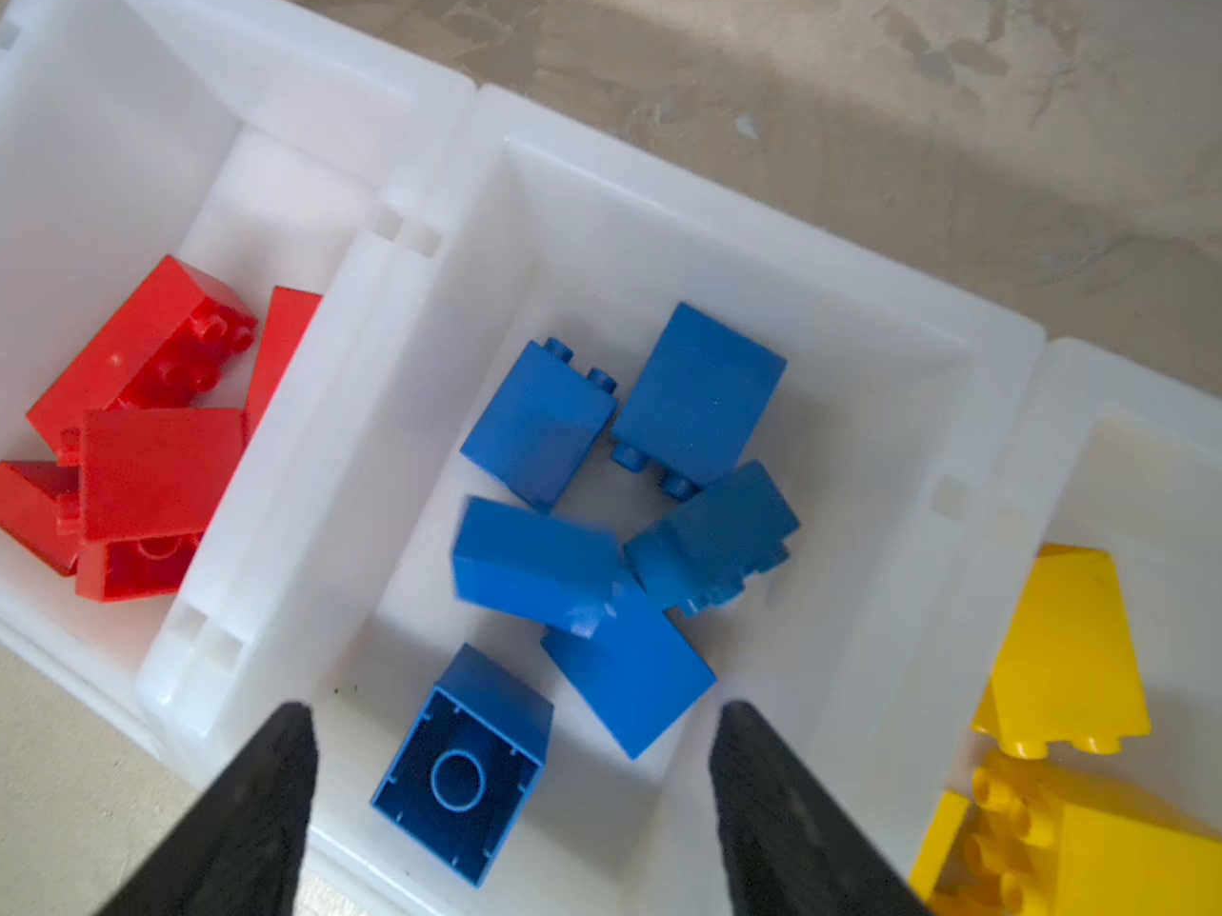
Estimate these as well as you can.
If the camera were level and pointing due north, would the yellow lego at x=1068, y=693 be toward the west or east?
East.

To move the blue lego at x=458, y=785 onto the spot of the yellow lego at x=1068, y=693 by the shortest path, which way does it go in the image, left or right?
Right.

